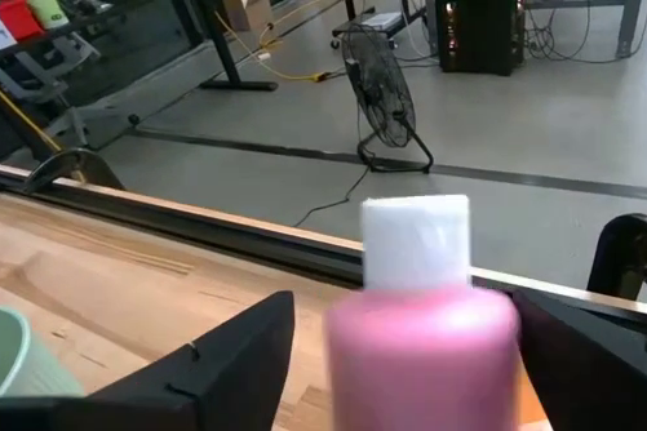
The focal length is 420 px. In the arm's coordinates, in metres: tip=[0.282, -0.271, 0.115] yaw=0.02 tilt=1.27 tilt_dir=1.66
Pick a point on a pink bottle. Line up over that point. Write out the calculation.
Pink bottle: at (421, 337)
Going straight down, the gripper lands at: (411, 302)
Offset right in the picture ≈ 0.003 m
Offset up in the picture ≈ -0.024 m
Picture right, in the arm's axes = (cos(yaw), sin(yaw)) = (cos(0.02), sin(0.02)) = (1.000, 0.020)
Picture up, in the arm's axes = (-sin(yaw), cos(yaw)) = (-0.020, 1.000)
Move = offset right × picture right + offset up × picture up = 0.003 × (1.000, 0.020) + (-0.024) × (-0.020, 1.000) = (0.003, -0.024) m
Goal = tip + move = (0.282, -0.271) + (0.003, -0.024) = (0.285, -0.295) m
Distance to move = √(0.003² + (-0.024)²) = 0.024 m
Lined up before moving (within 0.02 m)? 0.024 ≥ 0.02, so no
